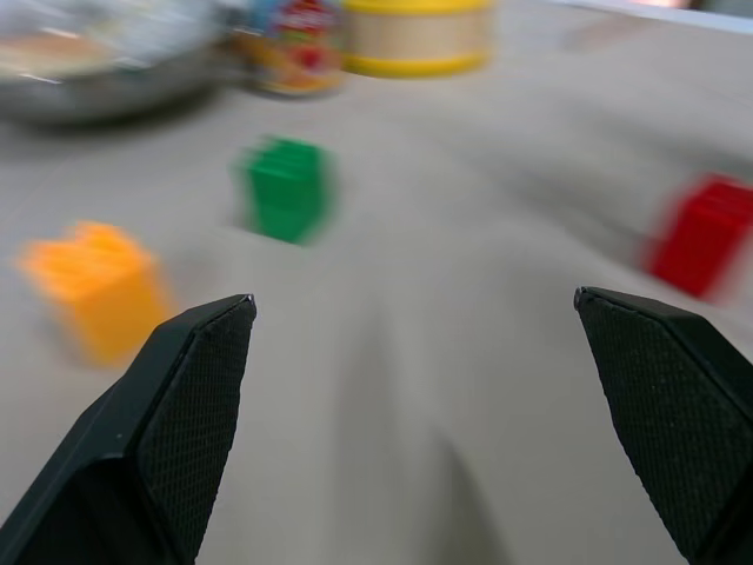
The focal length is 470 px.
### Left or right: which way does the yellow cube at [98, 277] travel to reach the green cube at [284, 177] in this shot?
right

### At a 0.06 m opening, is the green cube at [284, 177] narrow enough for the gripper fingers? Answer yes or no.
yes

### From the yellow cube at [98, 277], is the green cube at [284, 177] down or up in the frame?
up

